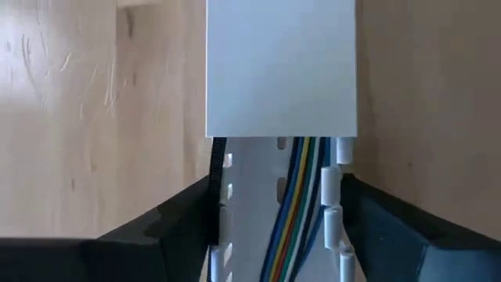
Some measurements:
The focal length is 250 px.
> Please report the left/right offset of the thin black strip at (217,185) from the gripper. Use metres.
Left 0.023 metres.
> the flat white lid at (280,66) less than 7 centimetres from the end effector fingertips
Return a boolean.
True
